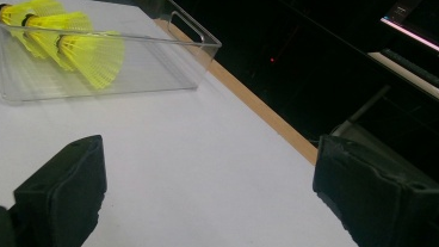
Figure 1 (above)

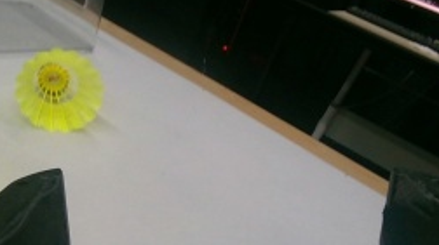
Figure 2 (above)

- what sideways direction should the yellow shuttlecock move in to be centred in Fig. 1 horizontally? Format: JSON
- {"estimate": "right"}
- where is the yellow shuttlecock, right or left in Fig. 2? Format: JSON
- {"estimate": "left"}
